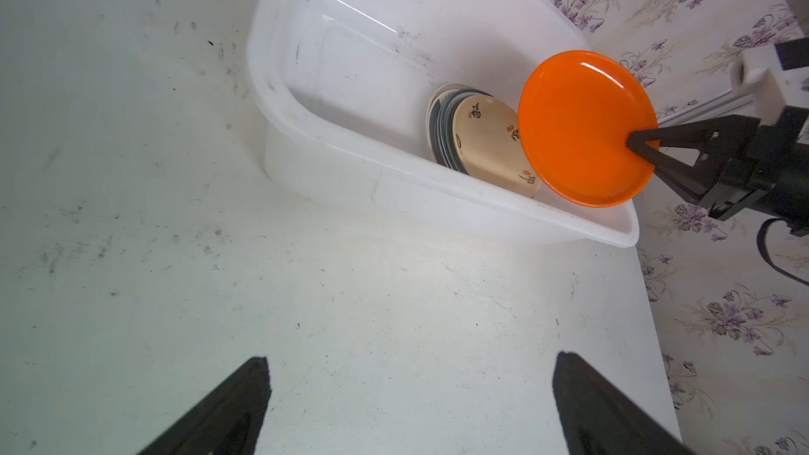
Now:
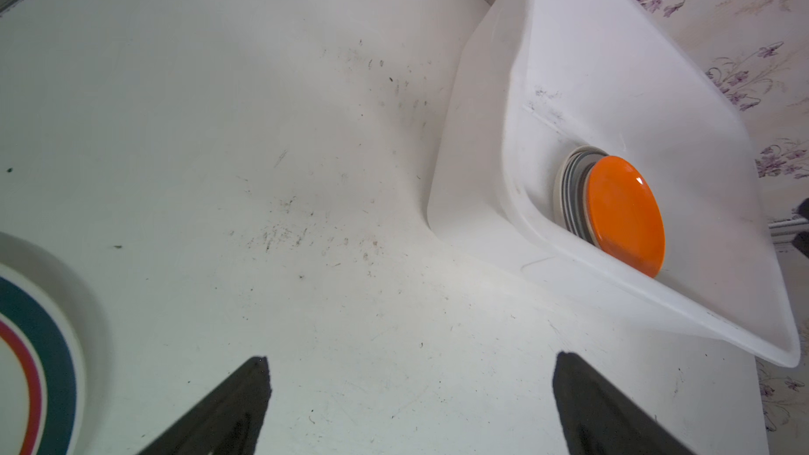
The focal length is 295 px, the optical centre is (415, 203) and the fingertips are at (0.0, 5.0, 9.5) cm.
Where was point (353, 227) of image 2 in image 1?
[183, 221]
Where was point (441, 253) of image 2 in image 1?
[309, 225]
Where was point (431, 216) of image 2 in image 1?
[284, 187]
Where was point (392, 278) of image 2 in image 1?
[248, 266]
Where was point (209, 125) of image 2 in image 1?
out of view
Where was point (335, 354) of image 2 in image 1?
[182, 367]
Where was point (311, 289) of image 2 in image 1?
[132, 304]
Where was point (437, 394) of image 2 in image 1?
[326, 369]
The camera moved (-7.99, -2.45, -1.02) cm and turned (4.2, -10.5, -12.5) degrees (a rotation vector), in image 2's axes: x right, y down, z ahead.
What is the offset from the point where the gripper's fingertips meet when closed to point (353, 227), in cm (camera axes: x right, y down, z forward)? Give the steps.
Same point in image 1: (183, 221)
Lens distortion: small
Without the rotation = (183, 221) rotated by (-4.2, 10.5, 12.5) degrees = (259, 200)
Shift in x = 259 − 353 = -94 px
Pixels from centre = 259 − 415 = -156 px
Depth = (focal length × move right − pixels from centre × move ahead) / shift = (295 × (-7.99) − (-156) × (-1.02)) / (-94) = (-2357.05 − 159.12) / (-94) = -2516.17 / (-94) = 26.8 cm
Right of the camera = (x − centre x) × depth / focal length = (353 − 415) × 26.8 / 295 = -5.6 cm
Down from the camera = (y − centre y) × depth / focal length = (227 − 203) × 26.8 / 295 = 2.2 cm
Offset = (right, down, depth) − fingertips = (-5.6, 2.2, 26.8) − (0.0, 5.0, 9.5) = (-5.6, -2.8, 17.3) cm
If I closed now, would that point be between the fingertips? no
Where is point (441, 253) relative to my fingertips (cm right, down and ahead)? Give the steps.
Same point in image 1: (309, 225)
Lens distortion: small
Without the rotation = (309, 225) rotated by (-4.2, 10.5, 12.5) degrees = (362, 228)
Shift in x = 362 − 441 = -79 px
Pixels from centre = 362 − 415 = -53 px
Depth = (focal length × move right − pixels from centre × move ahead) / shift = (295 × (-7.99) − (-53) × (-1.02)) / (-79) = (-2357.05 − 54.06) / (-79) = -2411.11 / (-79) = 30.5 cm
Right of the camera ≈ 2.7 cm
Down from the camera ≈ 4.9 cm
Offset = (right, down, depth) − fingertips = (2.7, 4.9, 30.5) − (0.0, 5.0, 9.5) = (2.7, -0.1, 21.0) cm
If I closed now, would that point be between the fingertips? no
